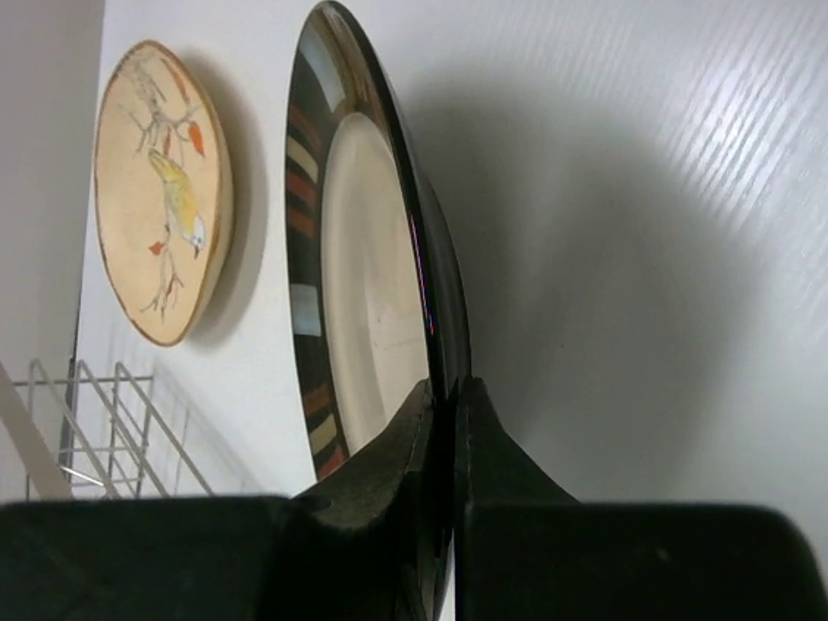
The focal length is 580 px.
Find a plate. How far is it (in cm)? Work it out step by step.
Location: (162, 153)
Opposite edges: (156, 41), (171, 344)
Apparent span = √((171 - 156)² + (344 - 41)²) = 303 px
Real span ≈ 20.0 cm
Distance = focal length × real span / apparent span = 580 × 20.0 / 303 = 38.3 cm
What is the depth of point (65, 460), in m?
0.694
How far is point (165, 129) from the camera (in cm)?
39.9
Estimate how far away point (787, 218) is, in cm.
16.9
